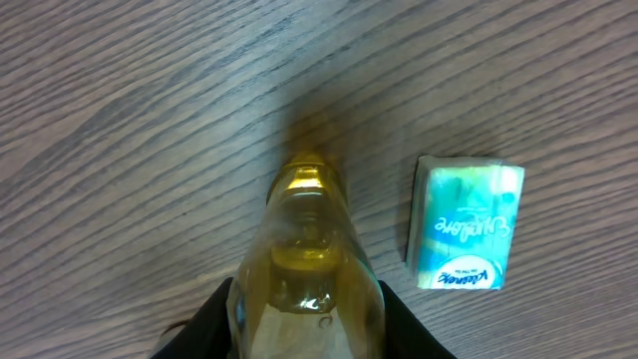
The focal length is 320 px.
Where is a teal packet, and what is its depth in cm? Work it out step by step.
Location: (469, 187)
Endpoints: (457, 288), (471, 157)
Apparent span = √((471 − 457)² + (288 − 157)²) = 132 px
True span ≈ 7.4 cm
Distance = focal length × true span ÷ apparent span = 320 × 7.4 ÷ 132 = 17.9 cm
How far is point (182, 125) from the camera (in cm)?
18.5
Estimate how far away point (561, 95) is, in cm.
18.0
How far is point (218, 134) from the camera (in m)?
0.186
